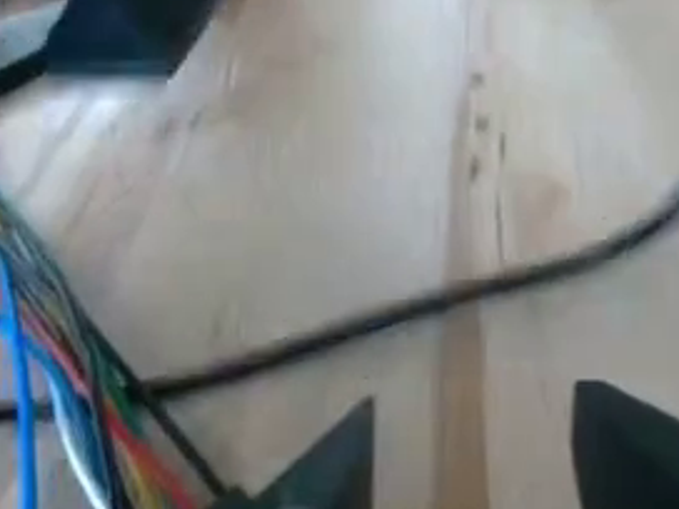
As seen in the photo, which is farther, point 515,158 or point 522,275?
point 515,158

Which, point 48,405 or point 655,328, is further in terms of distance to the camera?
point 48,405

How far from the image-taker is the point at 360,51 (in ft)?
0.90

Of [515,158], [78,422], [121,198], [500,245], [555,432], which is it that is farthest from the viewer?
[121,198]

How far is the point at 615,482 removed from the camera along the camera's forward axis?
8.6 cm

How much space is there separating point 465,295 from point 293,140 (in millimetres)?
93

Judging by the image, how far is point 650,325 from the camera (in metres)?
0.14

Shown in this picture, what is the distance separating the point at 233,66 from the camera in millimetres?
294

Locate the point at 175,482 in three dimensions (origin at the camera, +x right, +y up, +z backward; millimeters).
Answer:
(-27, -38, -135)

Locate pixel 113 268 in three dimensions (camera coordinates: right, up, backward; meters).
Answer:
(-0.055, -0.003, -0.204)

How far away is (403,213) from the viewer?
18.9 cm

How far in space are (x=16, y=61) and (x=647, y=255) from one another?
26.8 cm

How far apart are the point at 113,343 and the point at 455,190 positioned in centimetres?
8.4

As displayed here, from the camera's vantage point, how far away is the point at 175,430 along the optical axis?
0.15m

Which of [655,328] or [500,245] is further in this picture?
[500,245]

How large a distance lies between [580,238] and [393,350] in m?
0.05

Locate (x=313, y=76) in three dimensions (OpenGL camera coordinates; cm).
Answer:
(-0.8, 5.8, -26.8)

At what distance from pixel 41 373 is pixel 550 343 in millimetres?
100

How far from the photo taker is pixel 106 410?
145 millimetres

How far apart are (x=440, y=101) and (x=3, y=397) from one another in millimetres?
136

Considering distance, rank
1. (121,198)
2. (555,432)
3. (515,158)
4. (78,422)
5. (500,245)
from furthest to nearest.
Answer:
(121,198)
(515,158)
(500,245)
(78,422)
(555,432)

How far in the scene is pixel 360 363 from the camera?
0.15 metres

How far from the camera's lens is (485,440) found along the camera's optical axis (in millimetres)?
129
